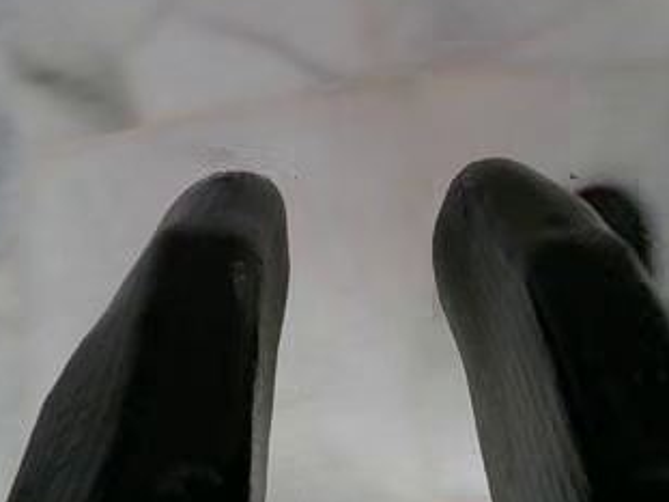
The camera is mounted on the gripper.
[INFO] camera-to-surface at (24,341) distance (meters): 0.76
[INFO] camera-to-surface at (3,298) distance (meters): 0.76
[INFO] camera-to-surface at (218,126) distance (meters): 0.69
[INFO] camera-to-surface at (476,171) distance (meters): 0.10
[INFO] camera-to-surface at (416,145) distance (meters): 0.67
